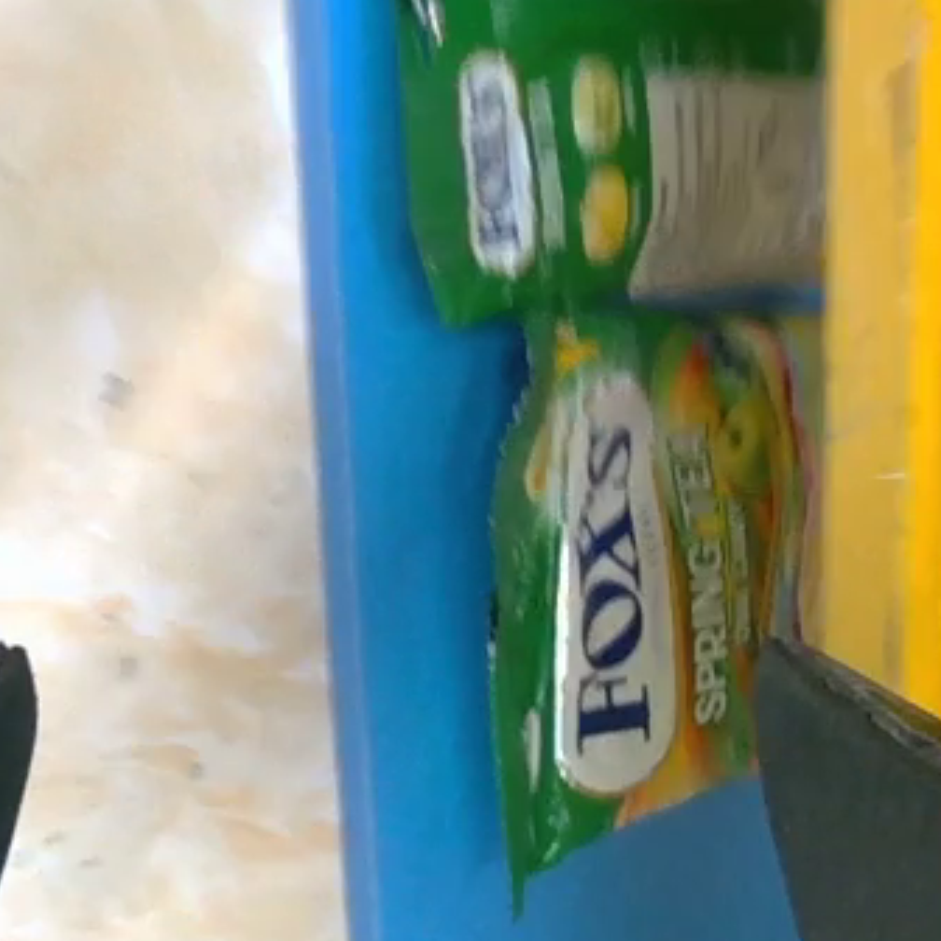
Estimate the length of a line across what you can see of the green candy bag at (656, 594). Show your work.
Physical size ≈ 12.3 cm
Opposite edges: (656, 312), (656, 810)
Apparent size = 810 - 312 = 498 px
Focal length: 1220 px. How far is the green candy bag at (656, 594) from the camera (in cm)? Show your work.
Depth = focal length × physical size / apparent size = 1220 × 12.3 / 498 = 30.1 cm
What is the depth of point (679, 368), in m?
0.290
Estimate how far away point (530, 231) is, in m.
0.258
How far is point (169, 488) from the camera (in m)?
0.249
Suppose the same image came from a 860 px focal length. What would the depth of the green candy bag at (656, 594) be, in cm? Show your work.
Depth = focal length × physical size / apparent size = 860 × 12.3 / 498 = 21.2 cm
